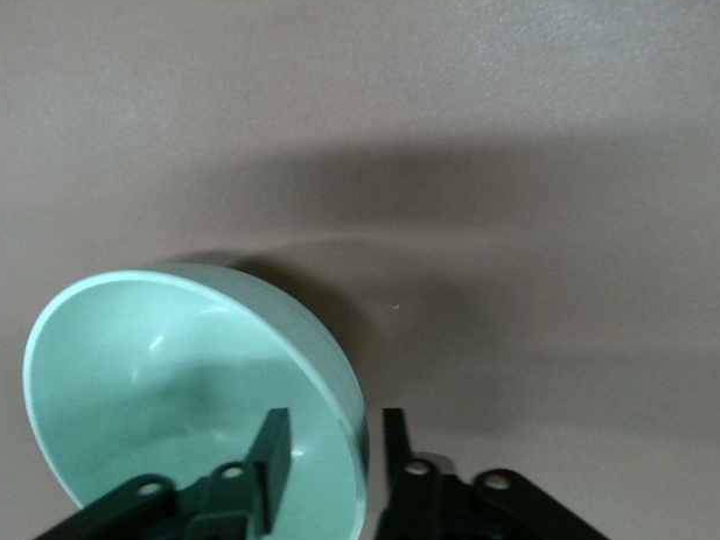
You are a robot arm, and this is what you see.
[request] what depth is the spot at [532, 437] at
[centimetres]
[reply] I'd say 17.7 cm.
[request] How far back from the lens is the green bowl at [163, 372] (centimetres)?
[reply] Depth: 20.8 cm.
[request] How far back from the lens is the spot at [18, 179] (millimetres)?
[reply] Estimated at 209 mm.
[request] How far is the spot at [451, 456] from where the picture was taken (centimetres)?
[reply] I'd estimate 19.1 cm.
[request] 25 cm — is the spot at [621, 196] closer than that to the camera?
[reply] Yes.
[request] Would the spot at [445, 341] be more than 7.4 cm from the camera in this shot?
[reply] Yes.
